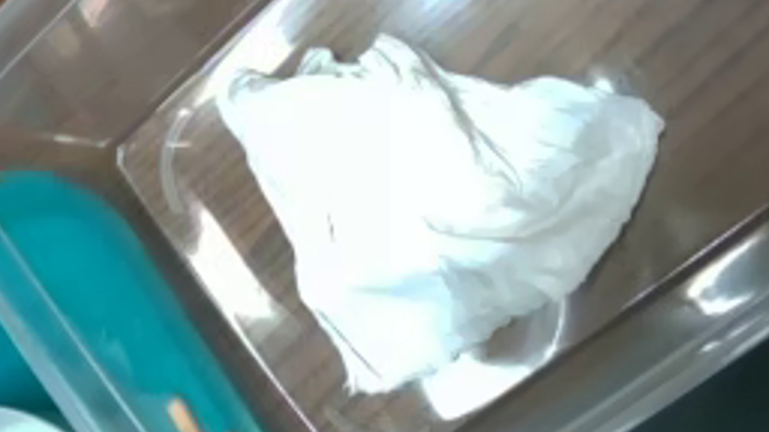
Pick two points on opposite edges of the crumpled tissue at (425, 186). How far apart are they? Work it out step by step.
Actual size ≈ 11.1 cm
Edge pixels: (384, 390), (448, 73)
Size in the image = sqrt((448 - 384)^2 + (390 - 73)^2) = 323 px
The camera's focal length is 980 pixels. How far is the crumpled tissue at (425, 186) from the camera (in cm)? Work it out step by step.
Distance from the camera = focal length * actual size / size in the image = 980 * 11.1 / 323 = 33.7 cm
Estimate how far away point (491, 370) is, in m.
0.341
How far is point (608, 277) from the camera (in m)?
0.328
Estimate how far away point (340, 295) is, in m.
0.329
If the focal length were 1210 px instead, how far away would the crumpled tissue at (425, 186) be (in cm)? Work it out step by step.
Distance from the camera = focal length * actual size / size in the image = 1210 * 11.1 / 323 = 41.6 cm
